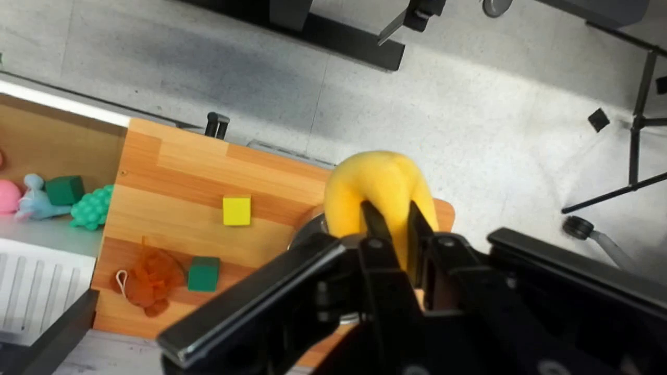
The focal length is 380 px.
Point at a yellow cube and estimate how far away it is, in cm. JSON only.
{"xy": [236, 210], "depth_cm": 41.0}
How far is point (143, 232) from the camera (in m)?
0.427
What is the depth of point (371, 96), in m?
1.015
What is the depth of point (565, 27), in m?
1.081
